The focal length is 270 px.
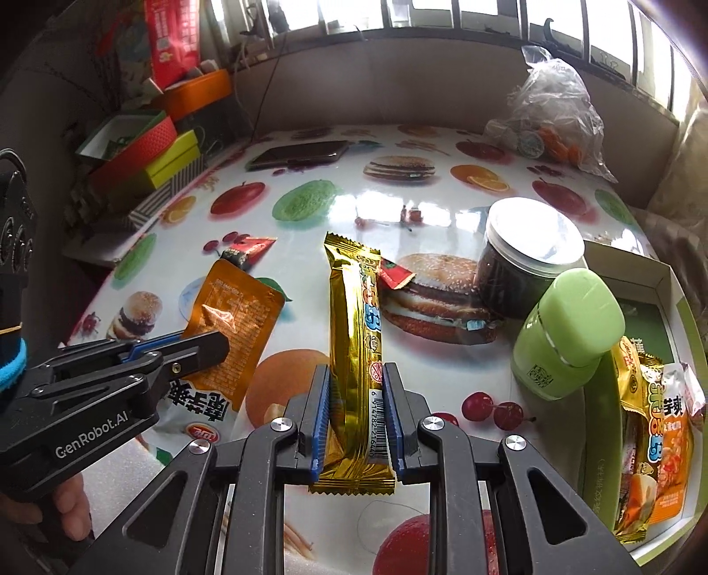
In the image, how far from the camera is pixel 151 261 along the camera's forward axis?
28.2 centimetres

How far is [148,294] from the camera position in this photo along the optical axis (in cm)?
24.2

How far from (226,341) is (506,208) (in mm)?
191

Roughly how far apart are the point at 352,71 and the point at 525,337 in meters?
0.588

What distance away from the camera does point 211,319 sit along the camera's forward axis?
0.144m

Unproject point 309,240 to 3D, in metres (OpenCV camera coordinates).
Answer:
(-0.041, -0.057, 0.250)

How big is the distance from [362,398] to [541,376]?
0.328 ft

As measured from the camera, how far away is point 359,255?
0.145 metres

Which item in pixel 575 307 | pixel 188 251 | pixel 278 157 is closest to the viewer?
pixel 575 307

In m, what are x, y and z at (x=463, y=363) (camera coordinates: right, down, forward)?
(0.069, 0.039, 0.156)

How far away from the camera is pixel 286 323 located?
193mm

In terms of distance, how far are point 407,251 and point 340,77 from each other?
49.1 centimetres

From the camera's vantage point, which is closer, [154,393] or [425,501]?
[154,393]

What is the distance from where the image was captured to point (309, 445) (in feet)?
0.237

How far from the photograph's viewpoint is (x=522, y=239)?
13.4 cm

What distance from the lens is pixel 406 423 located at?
0.079 metres

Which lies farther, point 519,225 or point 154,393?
point 519,225

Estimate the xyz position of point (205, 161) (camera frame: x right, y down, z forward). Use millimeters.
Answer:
(-324, -307, 476)

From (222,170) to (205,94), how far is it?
22.8 cm

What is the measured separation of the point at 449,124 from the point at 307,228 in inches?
16.50

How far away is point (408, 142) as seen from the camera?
0.387 metres

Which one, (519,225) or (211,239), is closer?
(519,225)

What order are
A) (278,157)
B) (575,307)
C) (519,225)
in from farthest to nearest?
(278,157) → (519,225) → (575,307)
